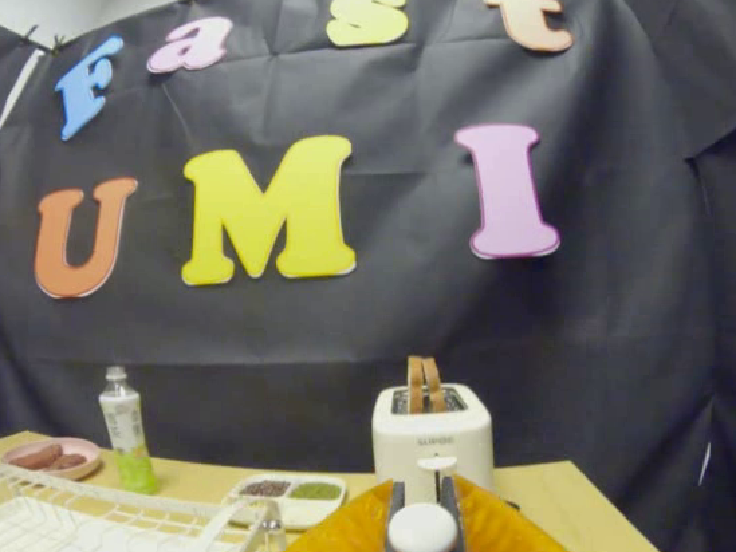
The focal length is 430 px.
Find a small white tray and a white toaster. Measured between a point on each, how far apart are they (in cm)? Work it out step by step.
Small white tray: at (291, 496), depth ≈ 52.6 cm
White toaster: at (433, 432), depth ≈ 38.6 cm
Offset across the image ≈ 25.2 cm
Depth offset = 52.6 - 38.6 = 14.0 cm
Total distance = √(offset across the image² + depth offset²) = √(25.2² + 14.0²) = 28.8 cm
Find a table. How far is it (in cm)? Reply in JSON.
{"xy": [589, 499], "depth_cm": 48.3}
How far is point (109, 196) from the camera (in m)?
0.725
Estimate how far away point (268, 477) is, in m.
0.596
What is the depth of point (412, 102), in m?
0.777
